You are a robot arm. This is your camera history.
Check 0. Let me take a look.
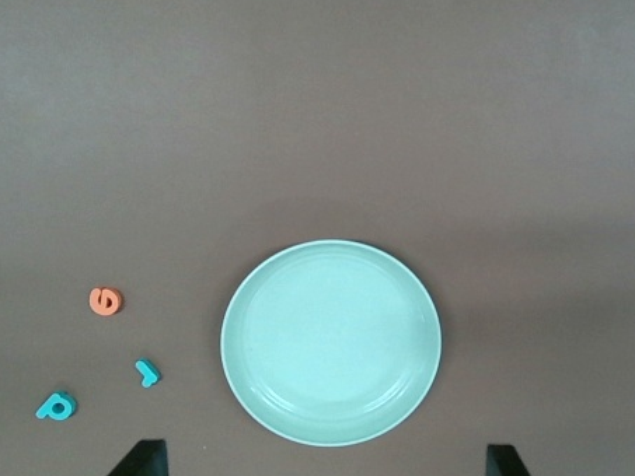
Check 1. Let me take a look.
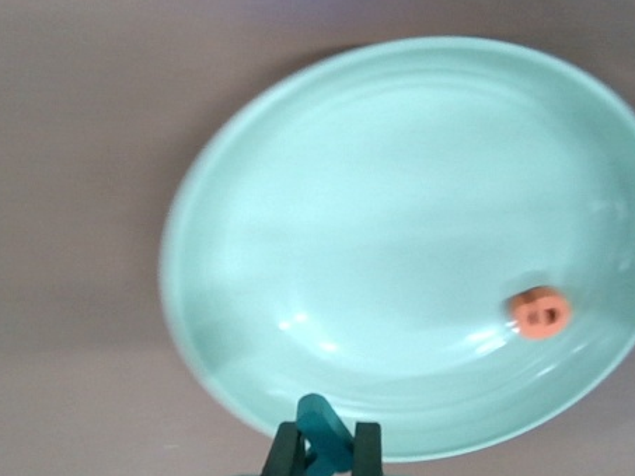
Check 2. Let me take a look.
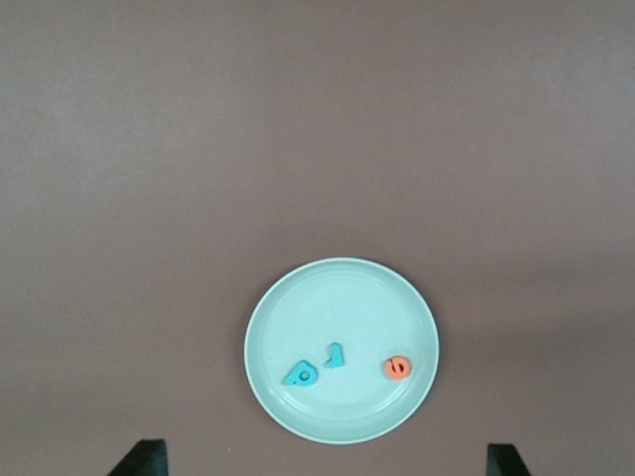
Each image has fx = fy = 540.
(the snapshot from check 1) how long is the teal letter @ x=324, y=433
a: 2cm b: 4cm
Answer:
a: 2cm
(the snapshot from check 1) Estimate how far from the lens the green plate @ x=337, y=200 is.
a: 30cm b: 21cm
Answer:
b: 21cm
